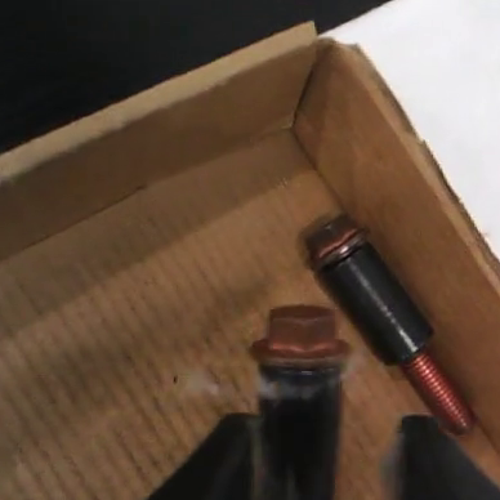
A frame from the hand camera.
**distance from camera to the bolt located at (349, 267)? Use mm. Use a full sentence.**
Looking through the camera, the bolt located at (349, 267) is about 179 mm away.

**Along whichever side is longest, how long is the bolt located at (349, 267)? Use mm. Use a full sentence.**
End to end, the bolt located at (349, 267) spans about 75 mm.

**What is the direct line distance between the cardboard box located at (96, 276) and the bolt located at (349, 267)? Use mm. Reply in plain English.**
Straight-line distance, the cardboard box located at (96, 276) to the bolt located at (349, 267): 69 mm.

